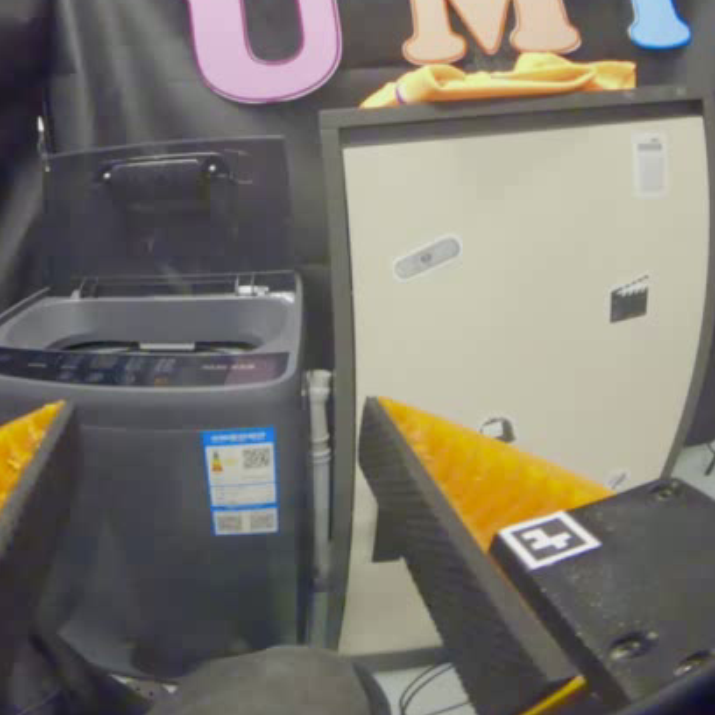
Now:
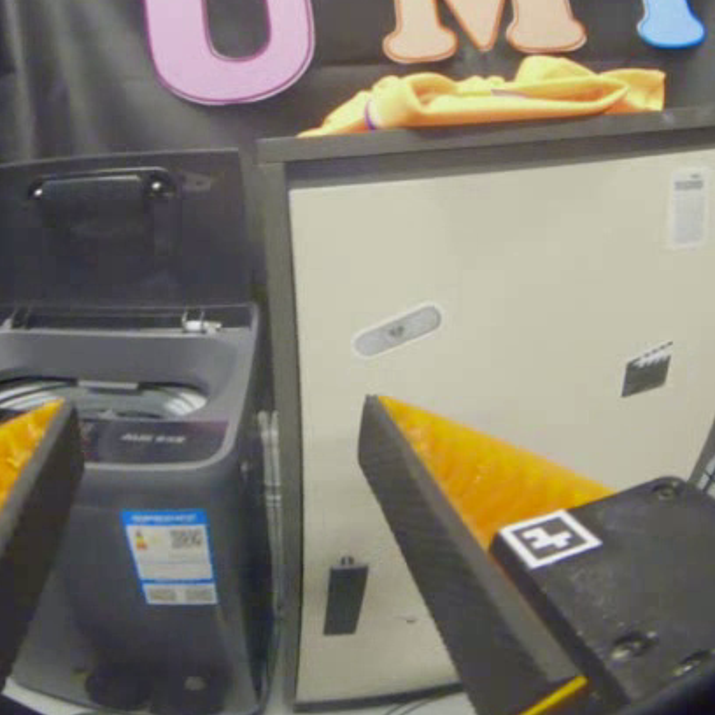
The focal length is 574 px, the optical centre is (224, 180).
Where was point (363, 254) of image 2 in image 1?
[402, 200]
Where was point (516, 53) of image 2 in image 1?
[517, 54]
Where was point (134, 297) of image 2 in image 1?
[190, 267]
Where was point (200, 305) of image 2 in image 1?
[250, 272]
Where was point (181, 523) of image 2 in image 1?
[252, 441]
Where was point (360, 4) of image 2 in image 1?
[381, 14]
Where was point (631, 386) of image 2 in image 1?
[617, 313]
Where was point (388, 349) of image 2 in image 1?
[419, 273]
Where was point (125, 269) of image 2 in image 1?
[184, 241]
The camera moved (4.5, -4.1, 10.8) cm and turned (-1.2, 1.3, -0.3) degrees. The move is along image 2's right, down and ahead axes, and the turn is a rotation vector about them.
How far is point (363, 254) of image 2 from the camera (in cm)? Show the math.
In image 1: (402, 200)
Lens distortion: too large to triangulate
Depth: about 31.6 cm
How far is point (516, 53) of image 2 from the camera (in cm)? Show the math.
In image 1: (517, 54)
Lens distortion: too large to triangulate
Depth: about 74.5 cm
